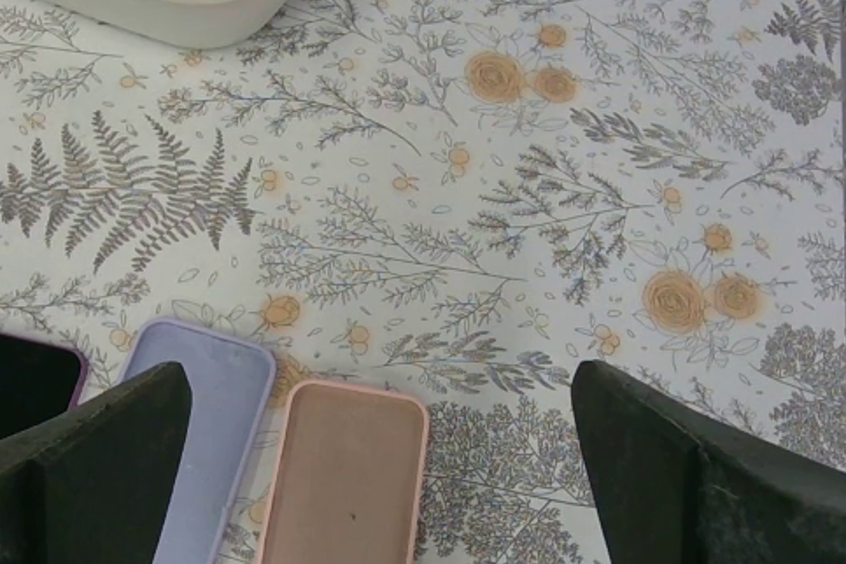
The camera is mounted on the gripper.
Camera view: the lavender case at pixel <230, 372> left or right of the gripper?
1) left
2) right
1) left
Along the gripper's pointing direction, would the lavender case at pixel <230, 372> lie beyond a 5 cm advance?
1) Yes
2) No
1) Yes
